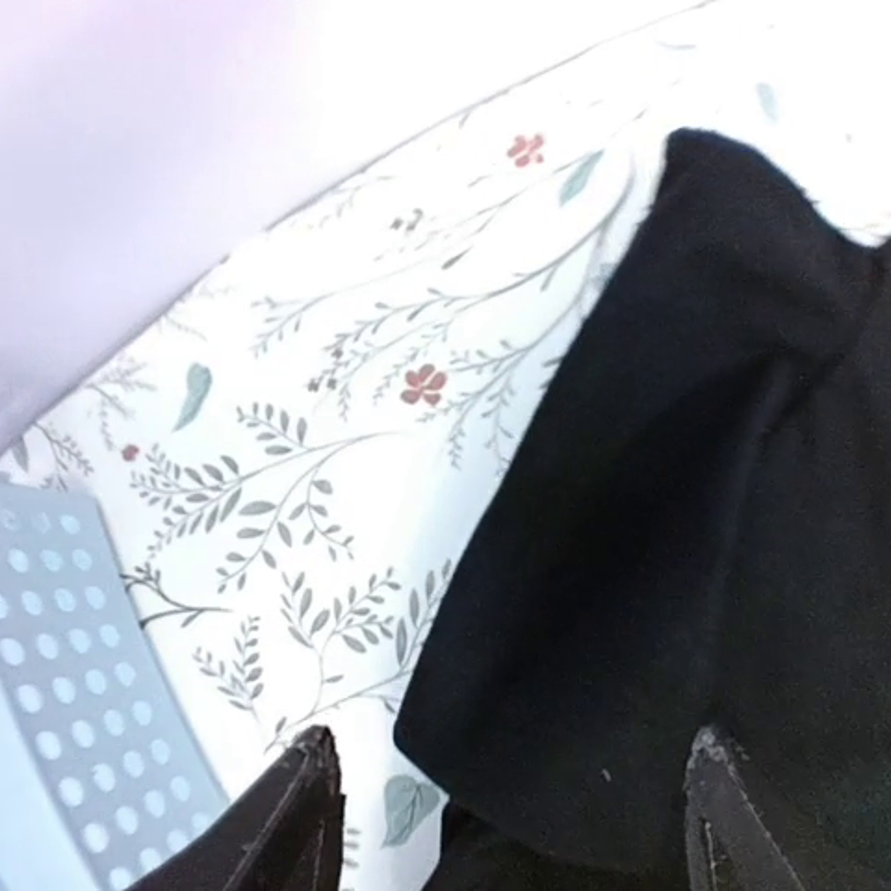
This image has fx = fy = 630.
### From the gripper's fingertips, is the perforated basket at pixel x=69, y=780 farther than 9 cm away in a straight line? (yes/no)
yes

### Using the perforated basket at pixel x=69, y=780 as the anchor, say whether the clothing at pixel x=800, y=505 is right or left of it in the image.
right

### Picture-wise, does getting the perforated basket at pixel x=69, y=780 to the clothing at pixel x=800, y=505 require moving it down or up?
up

